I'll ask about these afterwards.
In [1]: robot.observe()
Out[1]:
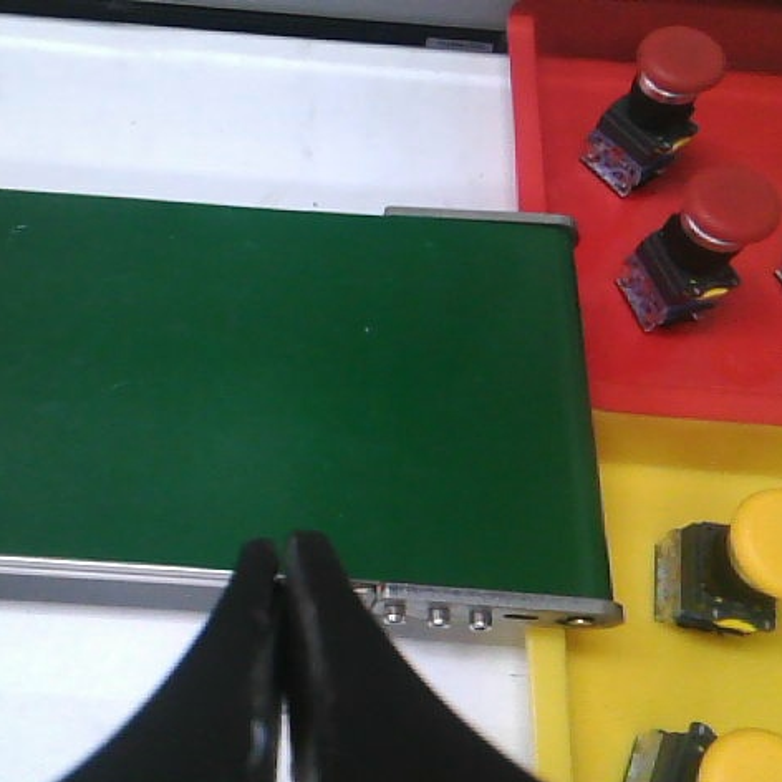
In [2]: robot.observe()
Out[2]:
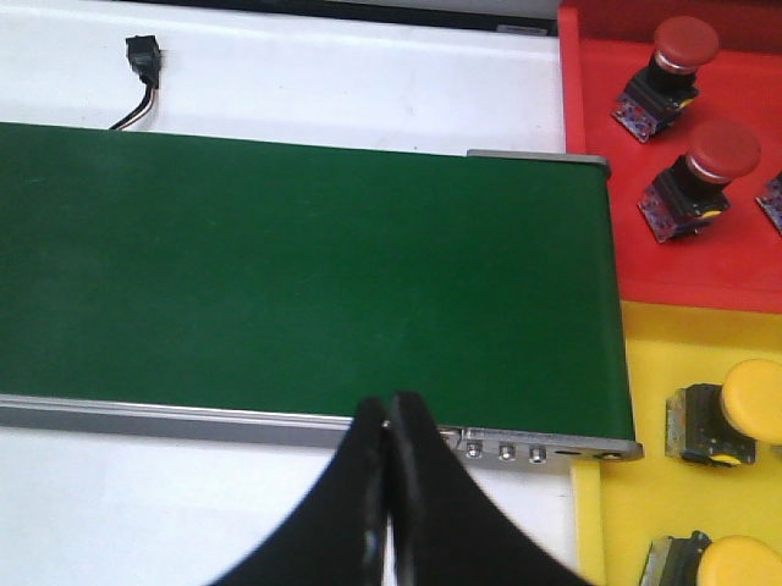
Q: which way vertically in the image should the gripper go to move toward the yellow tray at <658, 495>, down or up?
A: down
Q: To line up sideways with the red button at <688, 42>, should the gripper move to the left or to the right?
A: right
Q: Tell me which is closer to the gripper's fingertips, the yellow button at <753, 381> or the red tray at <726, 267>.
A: the yellow button
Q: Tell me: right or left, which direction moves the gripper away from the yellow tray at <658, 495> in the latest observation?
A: left
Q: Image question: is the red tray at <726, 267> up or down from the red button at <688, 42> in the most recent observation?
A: down
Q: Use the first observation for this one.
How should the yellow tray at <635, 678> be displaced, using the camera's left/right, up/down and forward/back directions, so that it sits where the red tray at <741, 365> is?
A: right 7.5 cm; up 12.2 cm; forward 6.1 cm
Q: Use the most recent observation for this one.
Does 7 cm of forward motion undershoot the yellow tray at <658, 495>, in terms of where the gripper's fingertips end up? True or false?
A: true
